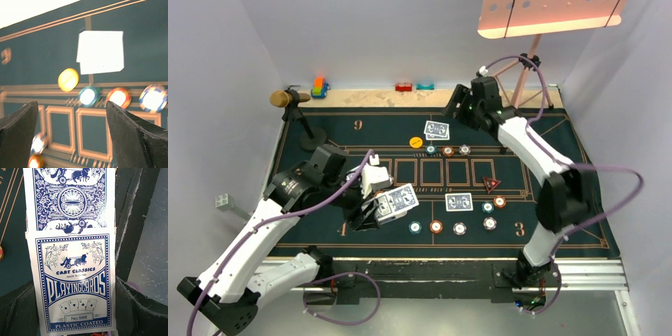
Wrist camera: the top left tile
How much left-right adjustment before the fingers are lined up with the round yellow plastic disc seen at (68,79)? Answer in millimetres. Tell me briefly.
From here, 7 millimeters to the left.
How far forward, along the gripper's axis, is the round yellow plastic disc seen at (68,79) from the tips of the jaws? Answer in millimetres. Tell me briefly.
176 millimeters more.
